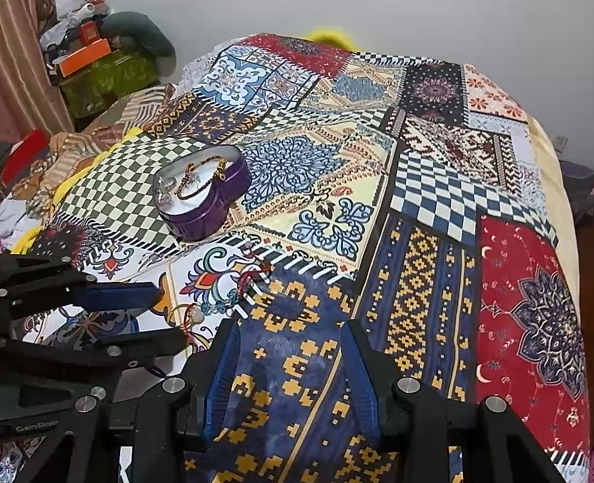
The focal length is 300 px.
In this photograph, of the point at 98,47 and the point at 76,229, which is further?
the point at 98,47

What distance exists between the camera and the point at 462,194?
26.3 centimetres

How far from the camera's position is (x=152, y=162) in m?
0.359

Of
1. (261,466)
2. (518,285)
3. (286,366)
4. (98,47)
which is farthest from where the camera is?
(98,47)

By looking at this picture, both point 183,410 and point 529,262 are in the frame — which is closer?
point 183,410

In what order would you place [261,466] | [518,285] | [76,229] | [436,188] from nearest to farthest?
[261,466]
[518,285]
[436,188]
[76,229]

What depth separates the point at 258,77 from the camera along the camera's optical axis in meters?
0.523

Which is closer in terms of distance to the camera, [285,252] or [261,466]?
[261,466]

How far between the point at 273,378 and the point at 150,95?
1.138 meters

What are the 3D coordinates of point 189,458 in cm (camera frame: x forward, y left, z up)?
(10.4, 4.9, -9.9)

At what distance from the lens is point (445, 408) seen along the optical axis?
6.4cm

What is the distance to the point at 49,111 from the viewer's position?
120.0 centimetres

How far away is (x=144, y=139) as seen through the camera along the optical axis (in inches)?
16.96

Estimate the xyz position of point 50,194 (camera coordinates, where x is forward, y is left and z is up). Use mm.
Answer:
(611, 674, 140)

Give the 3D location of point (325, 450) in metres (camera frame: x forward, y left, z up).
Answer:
(0.112, -0.014, -0.094)

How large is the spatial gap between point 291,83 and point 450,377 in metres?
0.567

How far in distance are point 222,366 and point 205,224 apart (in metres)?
0.185

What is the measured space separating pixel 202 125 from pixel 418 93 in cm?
44.4

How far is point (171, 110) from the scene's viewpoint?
46.2 cm

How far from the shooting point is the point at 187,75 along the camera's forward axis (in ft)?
1.867

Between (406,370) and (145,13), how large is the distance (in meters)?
1.978

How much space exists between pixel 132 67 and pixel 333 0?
1.116m

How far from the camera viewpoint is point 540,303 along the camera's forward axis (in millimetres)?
177
